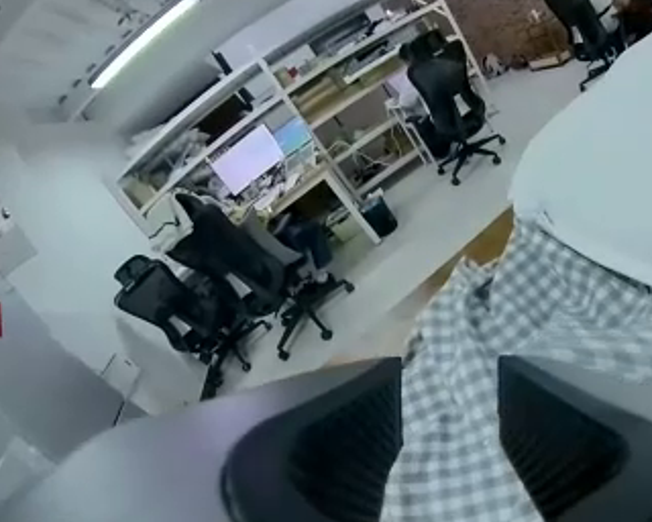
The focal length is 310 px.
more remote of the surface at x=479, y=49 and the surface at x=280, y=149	The surface at x=479, y=49.
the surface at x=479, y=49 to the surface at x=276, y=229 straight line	4.21 m.
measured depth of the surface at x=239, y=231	1.65 m.
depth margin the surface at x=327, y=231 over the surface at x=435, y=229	0.86 m.
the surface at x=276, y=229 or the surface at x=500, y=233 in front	The surface at x=500, y=233.
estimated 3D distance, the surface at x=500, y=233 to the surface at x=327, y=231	2.29 m.
